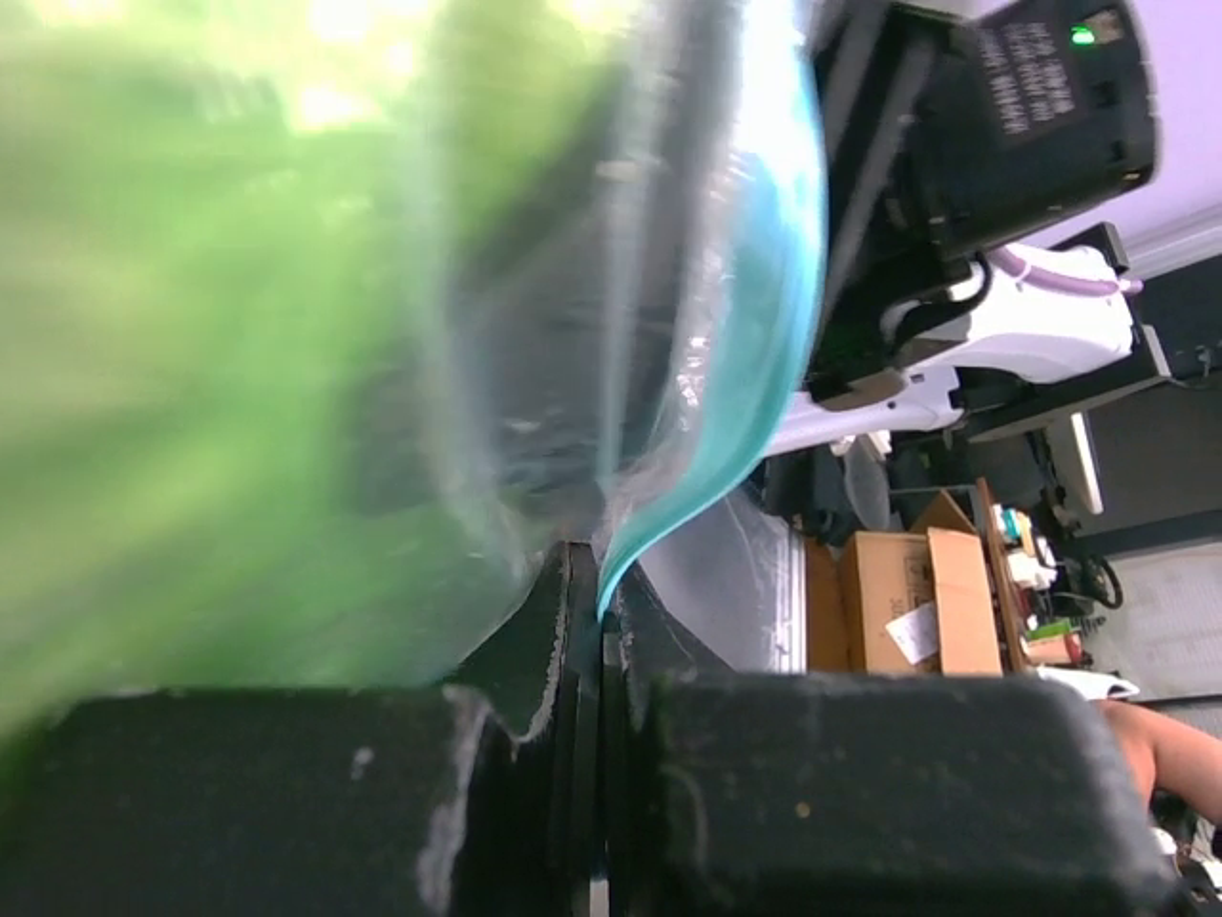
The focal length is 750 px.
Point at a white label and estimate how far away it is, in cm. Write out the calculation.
Position in the image: (913, 631)
Opposite edges: (908, 614), (931, 656)
Size in the image = √((931 − 908)² + (656 − 614)²) = 48 px
True size ≈ 7.8 cm
Depth = focal length × true size ÷ size in the image = 750 × 7.8 ÷ 48 = 121.9 cm
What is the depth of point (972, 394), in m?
0.460
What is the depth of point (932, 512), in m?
1.458
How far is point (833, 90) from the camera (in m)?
0.121
